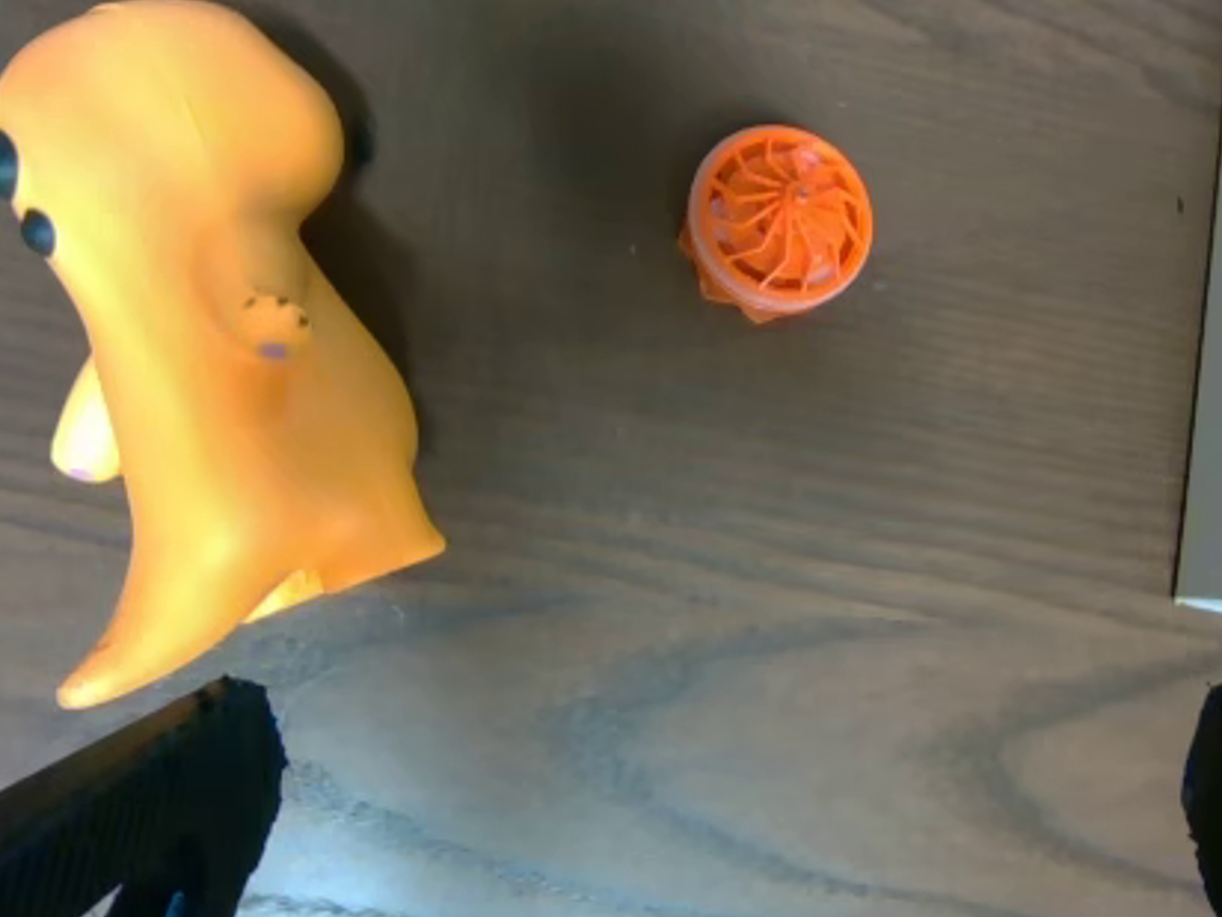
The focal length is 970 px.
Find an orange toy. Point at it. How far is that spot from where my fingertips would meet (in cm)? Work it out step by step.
Where the fingertips would meet: at (710, 735), depth ≈ 9.5 cm
Orange toy: at (161, 143), depth ≈ 19.3 cm
Forward = object depth − fingertip depth = 19.3 − 9.5 = 9.8 cm
Right of the fingertips ≈ -11.2 cm
Down from the fingertips ≈ -8.4 cm
Total distance = √(forward² + right² + down²) = √(9.8² + (-11.2)² + (-8.4)²) = 17.1 cm
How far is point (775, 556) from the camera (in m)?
0.272
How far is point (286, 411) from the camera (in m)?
0.186
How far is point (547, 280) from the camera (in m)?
0.268
